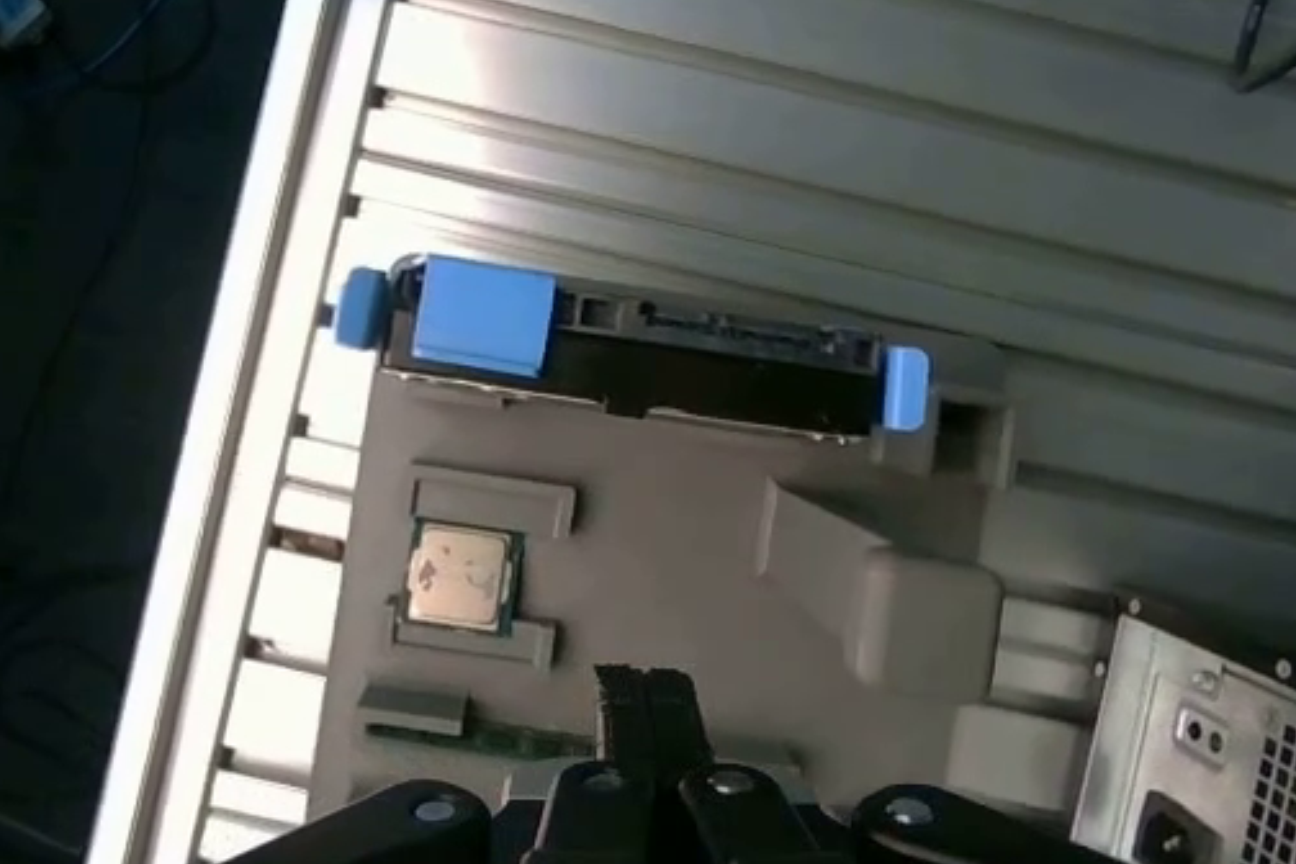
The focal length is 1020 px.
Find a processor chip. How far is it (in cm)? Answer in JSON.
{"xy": [464, 574], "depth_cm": 34.2}
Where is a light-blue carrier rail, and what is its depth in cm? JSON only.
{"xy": [479, 320], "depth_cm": 20.1}
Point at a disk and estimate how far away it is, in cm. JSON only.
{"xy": [729, 345], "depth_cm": 20.7}
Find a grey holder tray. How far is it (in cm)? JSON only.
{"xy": [677, 507], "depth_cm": 35.2}
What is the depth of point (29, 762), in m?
1.16
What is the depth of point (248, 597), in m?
0.36
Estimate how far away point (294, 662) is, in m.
0.36
